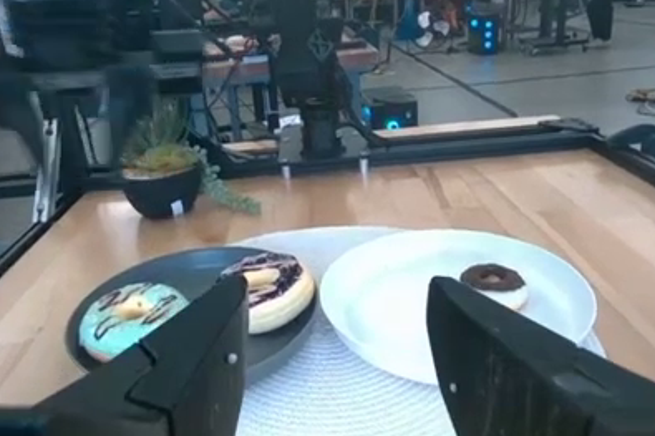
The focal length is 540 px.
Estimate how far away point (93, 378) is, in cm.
6.5
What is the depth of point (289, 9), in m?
0.634
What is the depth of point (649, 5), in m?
4.464
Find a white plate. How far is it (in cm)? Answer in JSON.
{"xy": [375, 280], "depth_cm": 45.7}
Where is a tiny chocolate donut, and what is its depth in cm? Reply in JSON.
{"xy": [493, 279], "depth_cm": 40.5}
